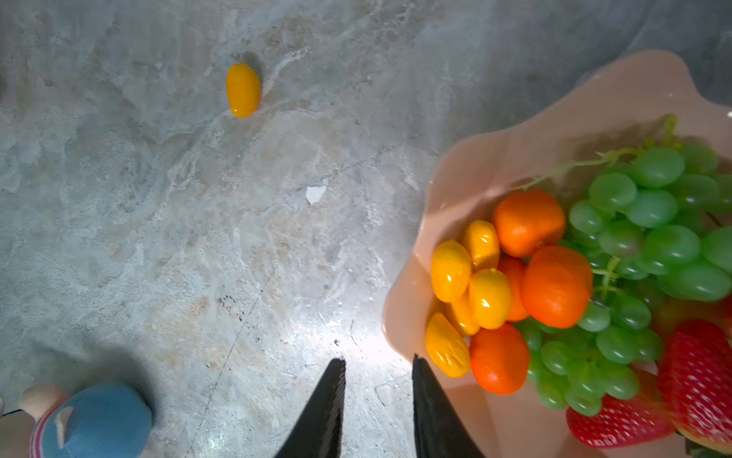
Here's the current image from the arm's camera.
Q1. How many m is the small oval yellow-orange toy kumquat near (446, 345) from the camera along each axis? The axes are x right, y down, z forward; give signed x, y, z.
A1. (0.047, 0.071, 0.163)

